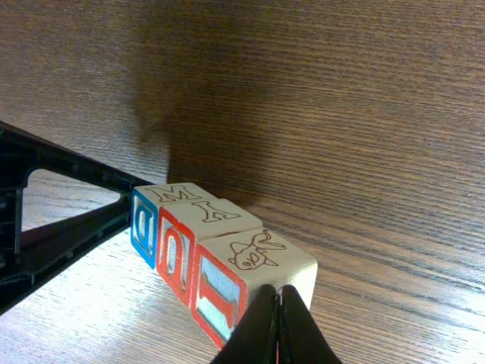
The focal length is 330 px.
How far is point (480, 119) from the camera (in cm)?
12.9
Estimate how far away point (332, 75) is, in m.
0.142
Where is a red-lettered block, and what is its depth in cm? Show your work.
Position in the image: (195, 221)
Edge pixels: (159, 274), (227, 200)
Size in the image = √((227 - 159)² + (274 - 200)²) = 100 px
Actual size ≈ 4.1 cm
Depth = focal length · actual size / size in the image = 330 · 4.1 / 100 = 13.5 cm
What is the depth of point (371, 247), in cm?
15.2
